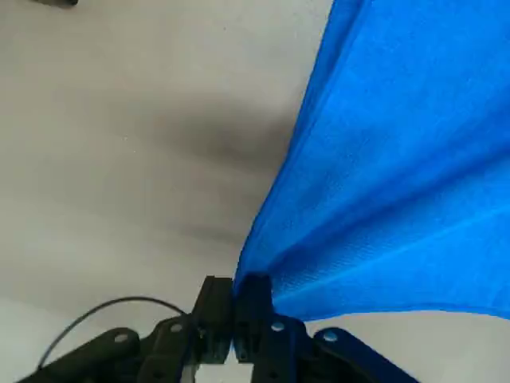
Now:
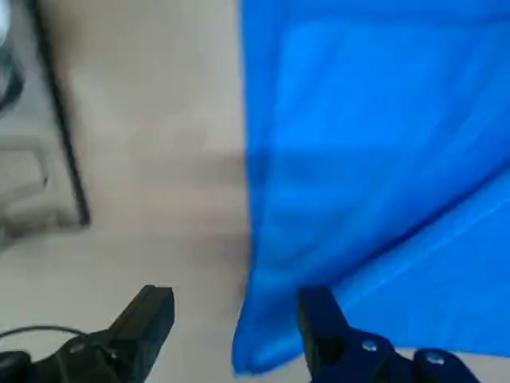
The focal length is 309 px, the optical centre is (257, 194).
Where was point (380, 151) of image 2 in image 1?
out of view
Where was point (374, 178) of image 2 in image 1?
[495, 57]
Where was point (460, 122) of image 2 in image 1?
out of view
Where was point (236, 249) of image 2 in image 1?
[273, 108]
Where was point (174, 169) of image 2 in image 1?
out of view
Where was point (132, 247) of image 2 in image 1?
[128, 67]
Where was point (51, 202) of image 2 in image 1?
out of view
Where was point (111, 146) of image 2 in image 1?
out of view
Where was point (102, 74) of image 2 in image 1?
out of view
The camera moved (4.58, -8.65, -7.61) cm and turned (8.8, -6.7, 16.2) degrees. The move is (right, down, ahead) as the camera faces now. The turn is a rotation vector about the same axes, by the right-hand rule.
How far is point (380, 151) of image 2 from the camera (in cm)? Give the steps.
In image 1: out of view, so can't triangulate
Depth ≈ 26.2 cm
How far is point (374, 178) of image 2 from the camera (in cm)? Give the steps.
In image 1: (495, 57)
Lens distortion: small
Corrected for the turn = (495, 57) rotated by (-8.8, 6.7, -16.2) degrees = (493, 35)
Disparity in y = 35 - 178 = -143 px
Pixels from centre = 35 - 194 = -159 px
Depth = (focal length × move down - pixels from centre × move ahead) / disparity = (309 × (-8.65) - (-159) × (-7.61)) / (-143) = (-2672.85 - 1209.99) / (-143) = -3882.84 / (-143) = 27.2 cm
